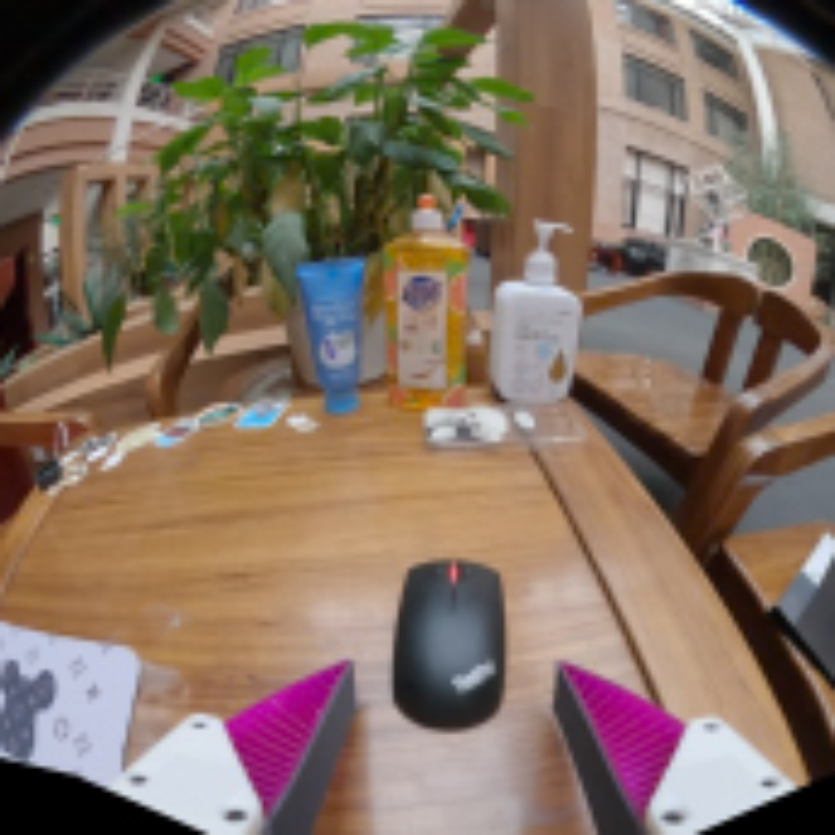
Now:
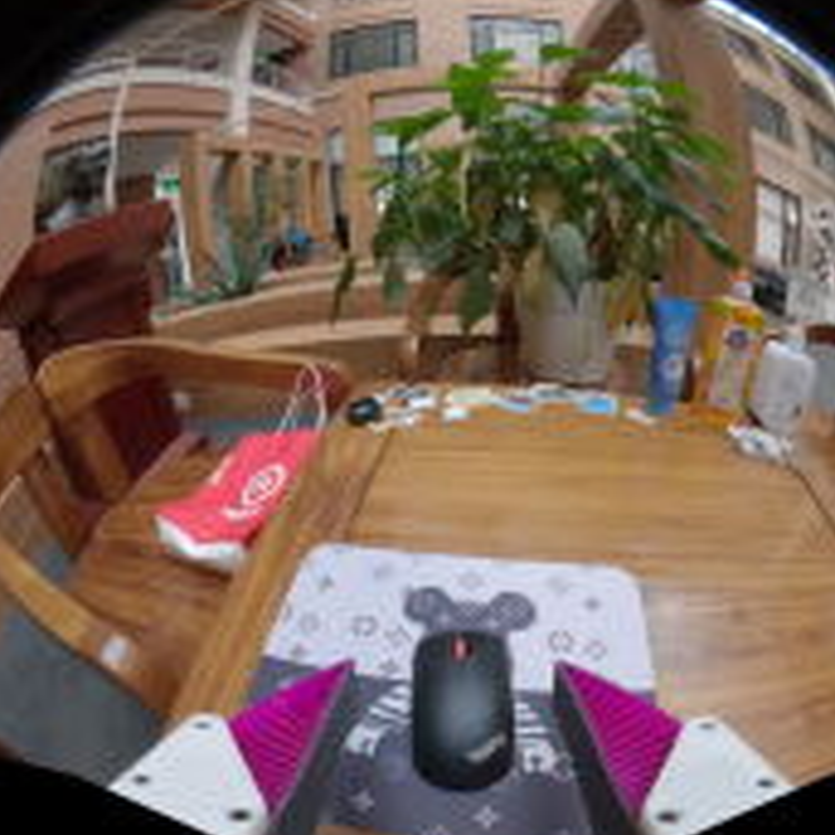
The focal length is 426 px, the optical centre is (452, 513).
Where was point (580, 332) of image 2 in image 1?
hidden
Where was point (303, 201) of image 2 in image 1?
hidden
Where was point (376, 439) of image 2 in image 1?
[45, 505]
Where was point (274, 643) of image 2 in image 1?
out of view
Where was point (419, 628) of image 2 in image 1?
[4, 697]
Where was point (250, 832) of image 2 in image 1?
on the gripper
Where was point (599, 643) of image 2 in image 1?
[85, 737]
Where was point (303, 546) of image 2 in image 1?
out of view
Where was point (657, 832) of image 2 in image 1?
on the gripper
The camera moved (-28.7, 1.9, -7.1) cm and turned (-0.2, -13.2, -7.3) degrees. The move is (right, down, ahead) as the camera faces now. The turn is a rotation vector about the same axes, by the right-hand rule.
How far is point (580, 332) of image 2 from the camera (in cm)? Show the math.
In image 1: hidden, so can't triangulate
Depth: about 85.4 cm
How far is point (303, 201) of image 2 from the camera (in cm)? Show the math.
In image 1: hidden, so can't triangulate
Depth: about 486.5 cm
